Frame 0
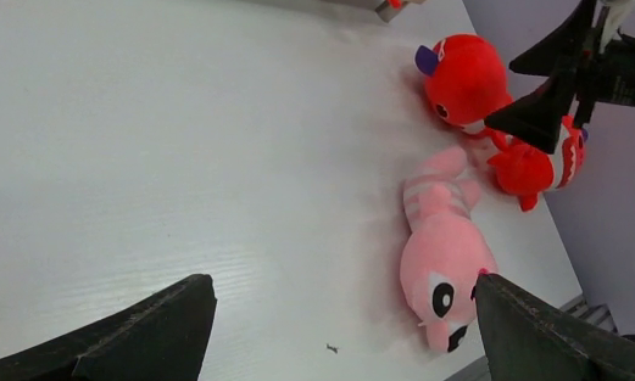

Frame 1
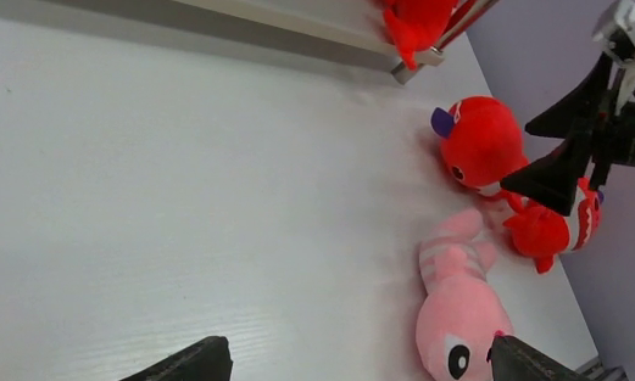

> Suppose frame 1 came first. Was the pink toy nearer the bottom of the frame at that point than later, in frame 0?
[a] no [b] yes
[b] yes
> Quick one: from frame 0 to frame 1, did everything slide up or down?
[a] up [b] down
[b] down
